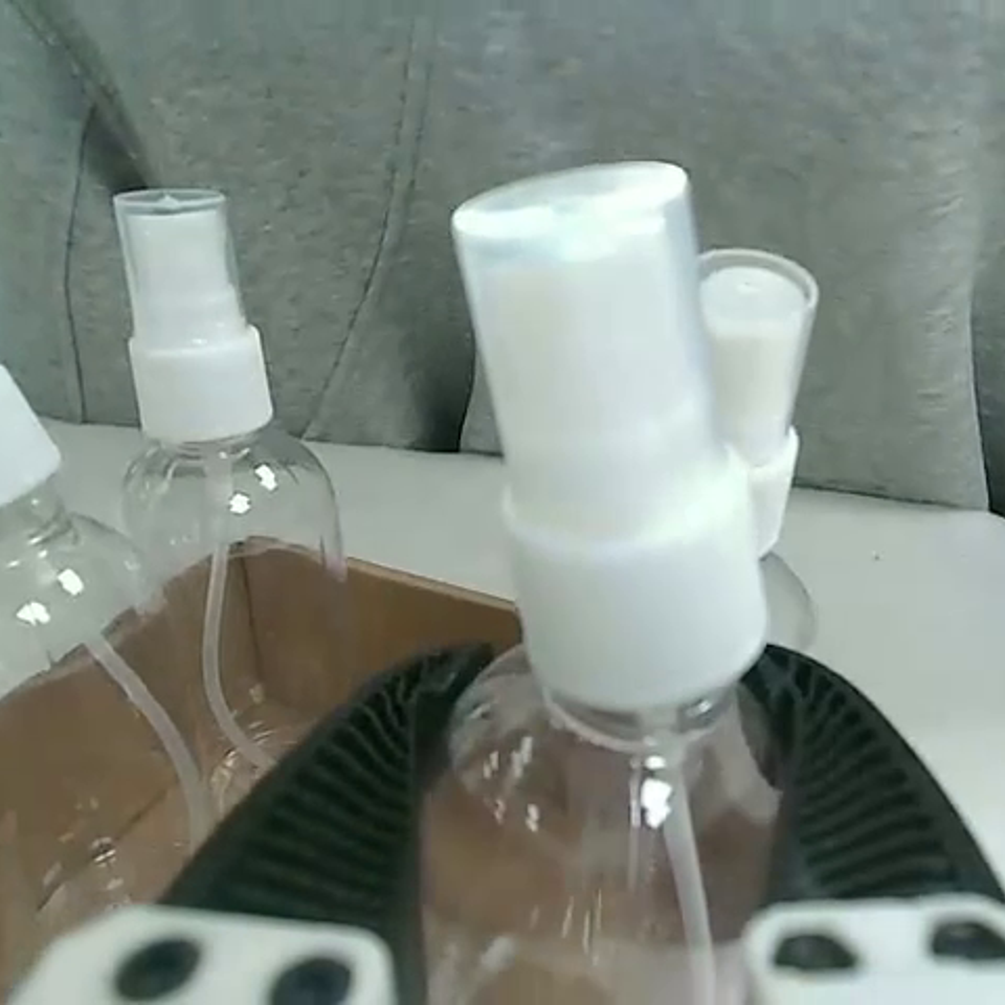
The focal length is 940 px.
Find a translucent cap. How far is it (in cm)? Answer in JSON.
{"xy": [176, 231], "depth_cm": 16.0}
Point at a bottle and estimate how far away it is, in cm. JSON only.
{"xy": [227, 501], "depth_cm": 18.1}
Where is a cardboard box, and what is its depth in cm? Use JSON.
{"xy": [55, 744], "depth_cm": 19.8}
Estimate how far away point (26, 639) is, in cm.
15.2
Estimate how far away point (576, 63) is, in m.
0.260
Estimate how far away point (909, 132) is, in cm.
25.6
